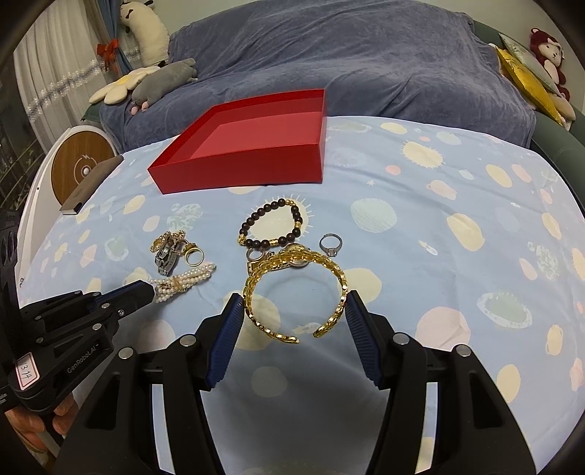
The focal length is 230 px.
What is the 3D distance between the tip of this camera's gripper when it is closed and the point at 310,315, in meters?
0.04

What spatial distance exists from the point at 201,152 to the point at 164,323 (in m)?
0.31

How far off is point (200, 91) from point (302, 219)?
3.128ft

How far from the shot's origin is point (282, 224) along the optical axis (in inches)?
8.77

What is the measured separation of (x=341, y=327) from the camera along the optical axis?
0.15m

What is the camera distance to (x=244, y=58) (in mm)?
945

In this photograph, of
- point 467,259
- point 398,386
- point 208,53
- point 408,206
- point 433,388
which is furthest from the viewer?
point 208,53

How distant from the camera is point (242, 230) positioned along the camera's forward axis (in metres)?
0.22

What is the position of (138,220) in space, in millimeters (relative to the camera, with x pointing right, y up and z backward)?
(-223, 24, -270)

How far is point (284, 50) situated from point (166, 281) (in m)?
1.21

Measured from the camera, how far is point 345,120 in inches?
14.27

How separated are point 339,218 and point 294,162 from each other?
7.9 cm

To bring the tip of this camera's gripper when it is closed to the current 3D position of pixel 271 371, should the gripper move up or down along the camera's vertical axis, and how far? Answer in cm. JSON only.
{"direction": "down", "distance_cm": 5.6}

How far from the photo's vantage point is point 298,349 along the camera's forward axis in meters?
0.14

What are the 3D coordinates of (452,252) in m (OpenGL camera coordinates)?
(0.147, -0.014, -0.169)

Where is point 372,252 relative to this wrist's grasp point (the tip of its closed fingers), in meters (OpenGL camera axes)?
(0.068, 0.023, -0.057)

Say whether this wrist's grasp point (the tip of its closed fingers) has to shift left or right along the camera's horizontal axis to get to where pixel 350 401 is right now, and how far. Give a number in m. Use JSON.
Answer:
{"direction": "right", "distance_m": 0.037}

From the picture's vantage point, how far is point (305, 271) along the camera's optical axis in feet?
0.61

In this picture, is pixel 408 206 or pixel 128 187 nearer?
pixel 408 206

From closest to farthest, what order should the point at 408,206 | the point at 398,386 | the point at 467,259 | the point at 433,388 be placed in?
the point at 398,386
the point at 433,388
the point at 467,259
the point at 408,206

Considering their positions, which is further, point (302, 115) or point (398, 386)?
point (302, 115)

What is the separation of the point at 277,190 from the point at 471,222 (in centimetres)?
22.5

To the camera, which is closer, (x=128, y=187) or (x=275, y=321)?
(x=275, y=321)

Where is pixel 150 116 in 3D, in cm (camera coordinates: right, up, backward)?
(-72.0, 61.0, -84.9)

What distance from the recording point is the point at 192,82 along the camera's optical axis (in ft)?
3.22

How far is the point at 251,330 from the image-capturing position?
0.515 feet

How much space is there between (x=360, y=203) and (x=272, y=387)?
187mm
